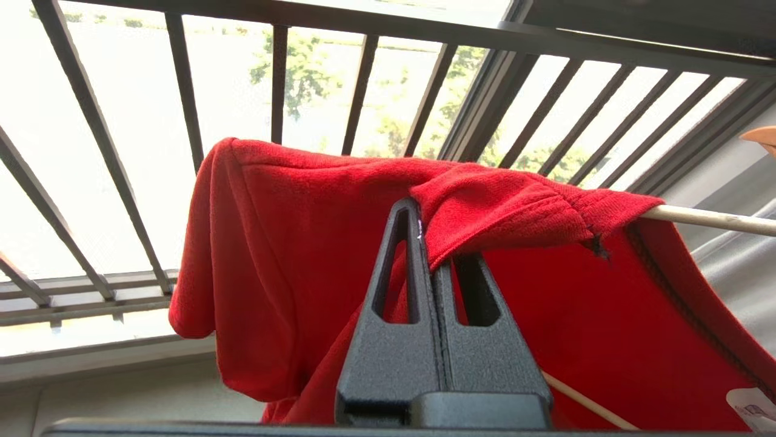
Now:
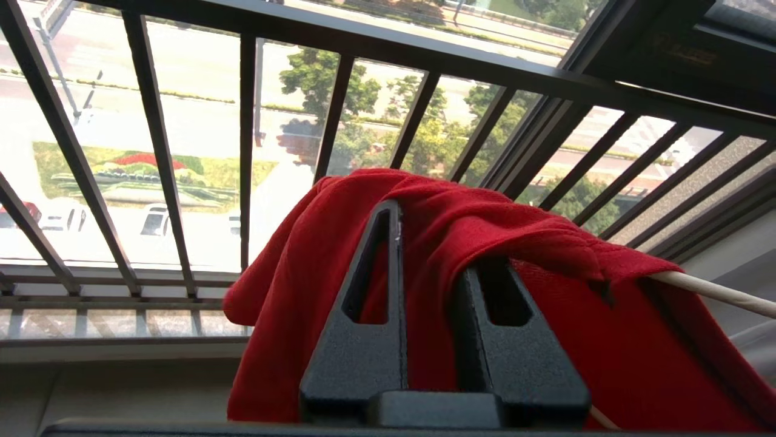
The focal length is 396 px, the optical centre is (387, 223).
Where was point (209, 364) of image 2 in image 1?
[198, 360]
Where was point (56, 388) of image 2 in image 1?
[43, 403]
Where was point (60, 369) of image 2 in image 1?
[44, 384]
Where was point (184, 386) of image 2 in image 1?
[175, 384]
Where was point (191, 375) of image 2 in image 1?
[181, 372]
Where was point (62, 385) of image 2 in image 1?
[48, 399]
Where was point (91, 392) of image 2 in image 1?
[81, 403]
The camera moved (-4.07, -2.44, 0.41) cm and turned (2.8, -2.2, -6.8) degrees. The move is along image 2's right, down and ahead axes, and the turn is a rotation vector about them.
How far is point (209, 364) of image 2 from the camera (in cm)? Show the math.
In image 1: (198, 360)
Lens distortion: small
Corrected for the turn = (198, 360) rotated by (-2.8, 2.2, 6.8) degrees = (197, 357)
Shift in x = 197 - 209 = -12 px
Pixels from centre = 197 - 387 = -190 px
Depth = (focal length * move right - pixels from centre * move ahead) / shift = (396 * (-4.07) - (-190) * 0.41) / (-12) = (-1611.72 - (-77.9)) / (-12) = -1533.82 / (-12) = 127.8 cm
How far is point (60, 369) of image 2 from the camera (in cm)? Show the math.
In image 1: (44, 384)
Lens distortion: small
Corrected for the turn = (44, 384) rotated by (-2.8, 2.2, 6.8) degrees = (47, 361)
Shift in x = 47 - 60 = -13 px
Pixels from centre = 47 - 387 = -340 px
Depth = (focal length * move right - pixels from centre * move ahead) / shift = (396 * (-4.07) - (-340) * 0.41) / (-13) = (-1611.72 - (-139.4)) / (-13) = -1472.32 / (-13) = 113.3 cm
